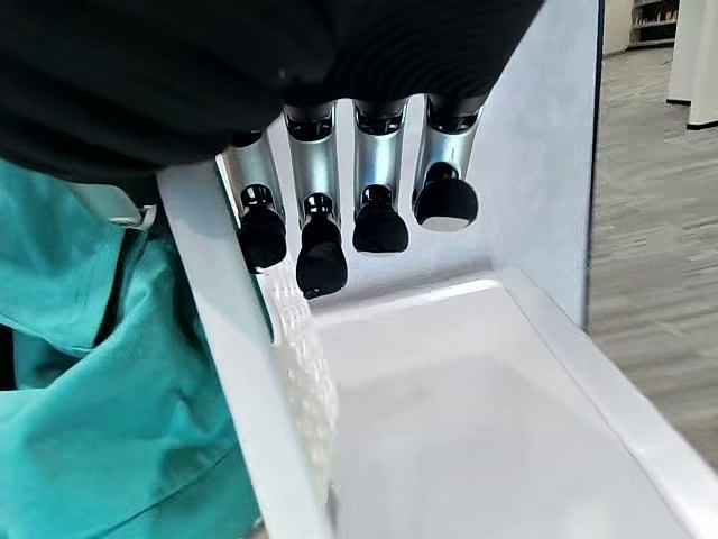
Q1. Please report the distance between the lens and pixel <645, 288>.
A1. Approx. 1127 millimeters.

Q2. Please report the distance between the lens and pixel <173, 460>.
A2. Approx. 144 millimeters.

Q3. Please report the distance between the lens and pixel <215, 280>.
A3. Approx. 78 millimeters.

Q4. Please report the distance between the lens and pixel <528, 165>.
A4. Approx. 360 millimeters.

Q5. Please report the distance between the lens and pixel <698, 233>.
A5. Approx. 1248 millimeters.

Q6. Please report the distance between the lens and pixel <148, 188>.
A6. Approx. 73 millimeters.

